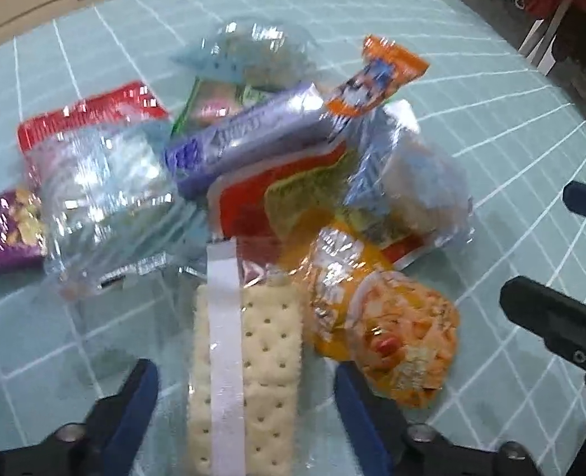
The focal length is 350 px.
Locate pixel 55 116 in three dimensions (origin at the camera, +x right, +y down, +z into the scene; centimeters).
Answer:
(-12.2, -7.0, 14.2)

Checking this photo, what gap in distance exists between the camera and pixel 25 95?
0.520 ft

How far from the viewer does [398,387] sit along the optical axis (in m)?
0.115

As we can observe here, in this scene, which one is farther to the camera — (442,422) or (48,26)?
(48,26)

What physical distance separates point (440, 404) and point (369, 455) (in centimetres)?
5.9

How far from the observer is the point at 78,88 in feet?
0.543

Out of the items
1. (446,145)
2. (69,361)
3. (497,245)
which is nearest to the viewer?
(69,361)

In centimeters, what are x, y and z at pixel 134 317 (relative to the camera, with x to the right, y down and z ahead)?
(-5.7, 2.8, 11.1)

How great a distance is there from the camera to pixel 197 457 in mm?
92

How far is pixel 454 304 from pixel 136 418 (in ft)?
0.437

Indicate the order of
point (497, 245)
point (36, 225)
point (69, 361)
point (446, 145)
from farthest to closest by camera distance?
point (446, 145), point (497, 245), point (36, 225), point (69, 361)

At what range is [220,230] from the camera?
5.24 inches

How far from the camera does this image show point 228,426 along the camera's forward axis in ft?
0.322

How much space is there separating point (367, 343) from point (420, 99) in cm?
17.5

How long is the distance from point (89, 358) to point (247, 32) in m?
0.222

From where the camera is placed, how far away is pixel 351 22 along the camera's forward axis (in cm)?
25.9

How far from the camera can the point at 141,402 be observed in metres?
0.082

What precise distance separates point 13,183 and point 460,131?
26.7 centimetres

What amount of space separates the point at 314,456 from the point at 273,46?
23.1 cm

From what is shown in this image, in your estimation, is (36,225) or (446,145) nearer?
(36,225)

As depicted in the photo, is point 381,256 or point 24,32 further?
point 24,32

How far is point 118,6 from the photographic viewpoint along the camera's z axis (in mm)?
227

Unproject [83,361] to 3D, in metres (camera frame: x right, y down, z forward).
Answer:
(-0.073, 0.043, 0.099)
